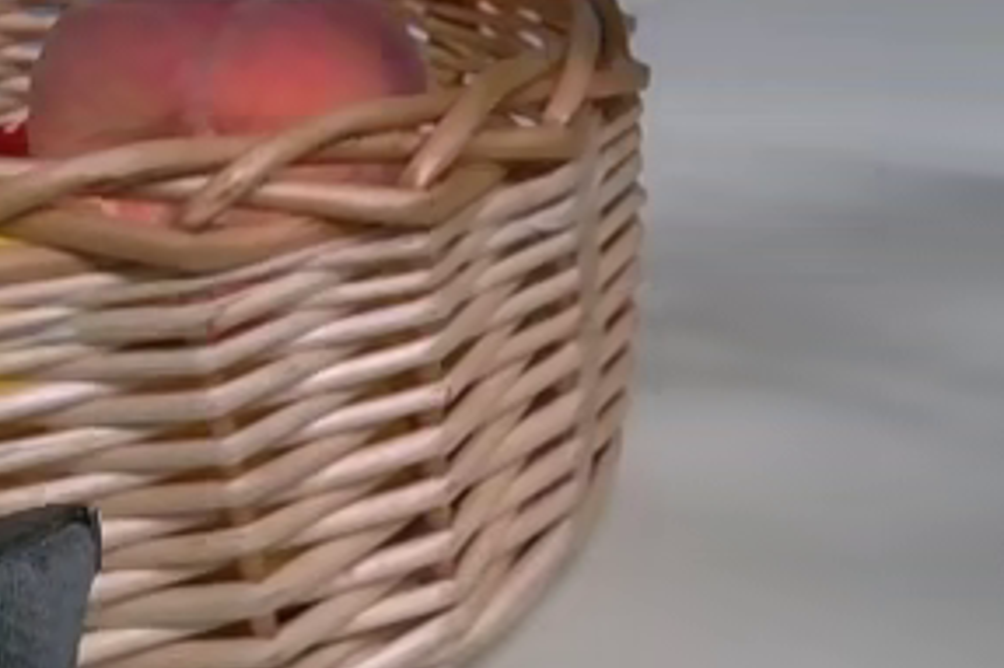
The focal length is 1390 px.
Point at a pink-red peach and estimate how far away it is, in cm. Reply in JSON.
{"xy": [225, 64], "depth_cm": 21.1}
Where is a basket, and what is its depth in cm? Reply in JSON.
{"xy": [239, 424], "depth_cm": 18.7}
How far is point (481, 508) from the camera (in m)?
0.219
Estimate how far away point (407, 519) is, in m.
0.210
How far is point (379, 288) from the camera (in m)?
0.186
